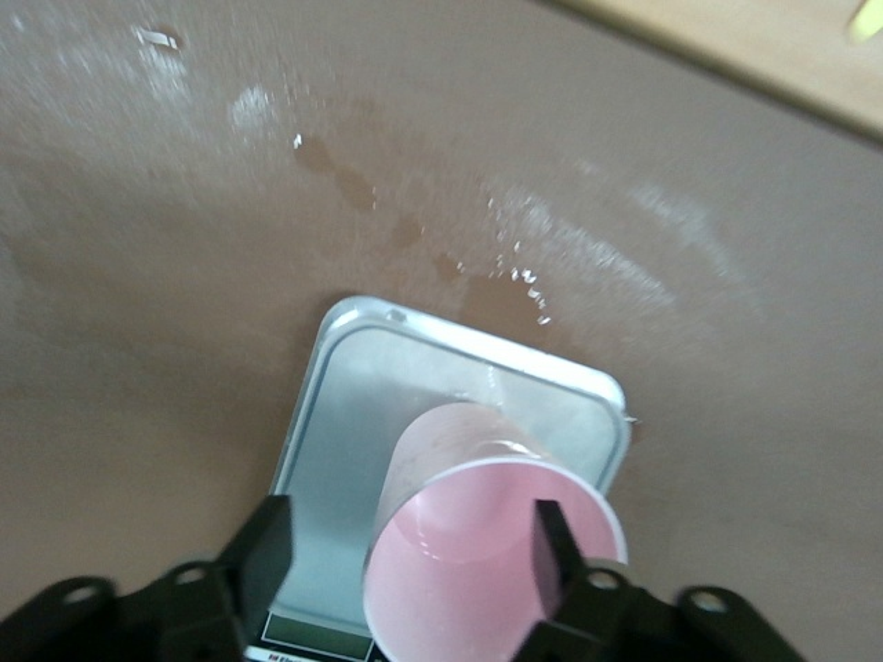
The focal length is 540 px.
1. how far is the pink cup at x=469, y=588 away from the gripper tips
Use inches. A rough figure will do. Number only.
2
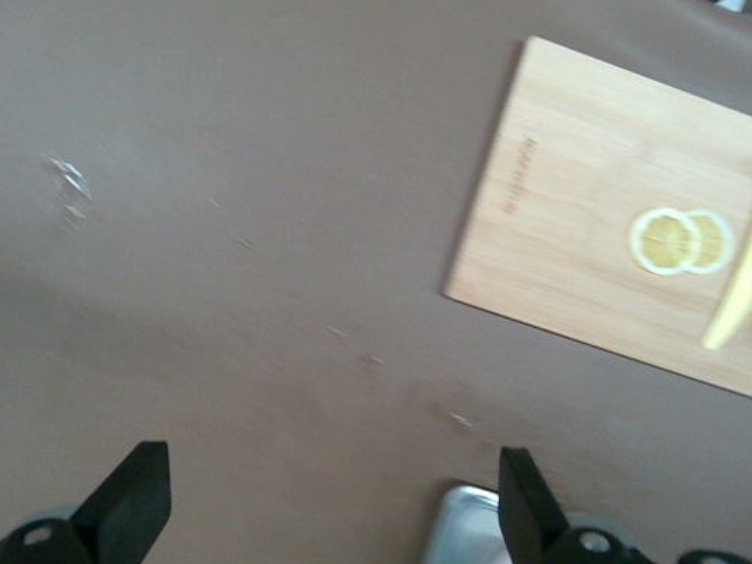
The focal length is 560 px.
2. how far is the scale at x=460, y=554 away from the gripper tips
Use inches. A rough figure will do. Number only.
14
